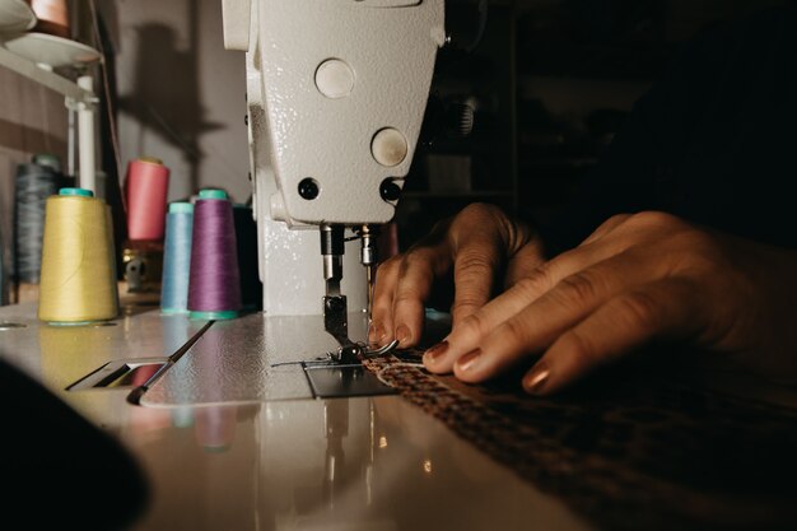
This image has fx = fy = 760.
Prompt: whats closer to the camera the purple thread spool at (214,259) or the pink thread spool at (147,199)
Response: The purple thread spool.

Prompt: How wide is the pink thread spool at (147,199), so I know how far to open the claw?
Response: 4.7 centimeters.

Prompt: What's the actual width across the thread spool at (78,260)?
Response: 5.3 centimeters.

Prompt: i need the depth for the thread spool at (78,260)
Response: 55.4 centimeters.

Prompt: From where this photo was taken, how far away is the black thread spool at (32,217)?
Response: 75.9 centimeters.

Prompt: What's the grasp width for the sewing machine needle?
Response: 0.2 centimeters.

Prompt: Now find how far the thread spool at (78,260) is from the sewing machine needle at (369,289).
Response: 24.5 centimeters.

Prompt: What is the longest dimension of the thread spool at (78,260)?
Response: 9.9 centimeters.

